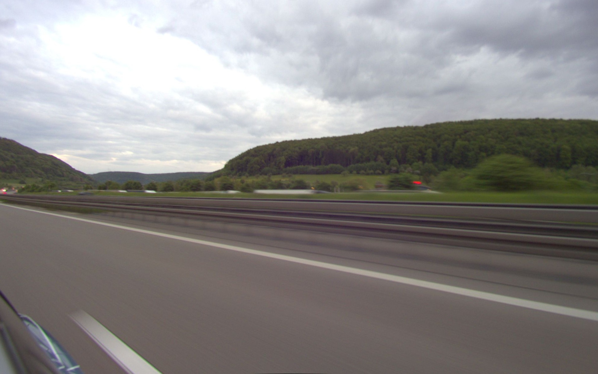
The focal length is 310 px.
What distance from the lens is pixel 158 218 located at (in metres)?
15.9

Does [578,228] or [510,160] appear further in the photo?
[510,160]

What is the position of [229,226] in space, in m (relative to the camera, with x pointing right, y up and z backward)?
(-2.57, -1.55, -12.22)

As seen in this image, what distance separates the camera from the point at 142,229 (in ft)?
38.2

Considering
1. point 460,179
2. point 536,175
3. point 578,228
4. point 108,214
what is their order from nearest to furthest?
point 578,228
point 108,214
point 536,175
point 460,179

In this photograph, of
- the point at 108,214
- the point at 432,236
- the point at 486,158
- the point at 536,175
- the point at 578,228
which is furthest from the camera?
the point at 486,158

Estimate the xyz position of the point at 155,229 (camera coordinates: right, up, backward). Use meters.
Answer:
(-5.16, -1.58, -11.60)

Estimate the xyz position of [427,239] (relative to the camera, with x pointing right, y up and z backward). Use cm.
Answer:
(256, -100, -600)

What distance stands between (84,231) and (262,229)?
647 cm

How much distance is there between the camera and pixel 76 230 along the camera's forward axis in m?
11.7

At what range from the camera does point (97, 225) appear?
43.2ft

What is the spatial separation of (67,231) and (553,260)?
1445 cm

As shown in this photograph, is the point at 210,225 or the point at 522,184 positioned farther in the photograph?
the point at 522,184

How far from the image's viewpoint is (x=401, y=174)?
7675 centimetres

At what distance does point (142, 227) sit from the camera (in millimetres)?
12559

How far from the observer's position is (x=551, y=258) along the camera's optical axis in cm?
619

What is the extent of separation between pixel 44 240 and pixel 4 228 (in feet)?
16.4

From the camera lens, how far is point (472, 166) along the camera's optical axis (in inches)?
2009

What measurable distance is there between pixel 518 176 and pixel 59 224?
50307mm

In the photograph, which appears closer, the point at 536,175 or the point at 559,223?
the point at 559,223

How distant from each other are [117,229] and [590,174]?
207ft

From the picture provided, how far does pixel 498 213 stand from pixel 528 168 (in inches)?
1946

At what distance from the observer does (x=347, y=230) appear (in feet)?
23.5
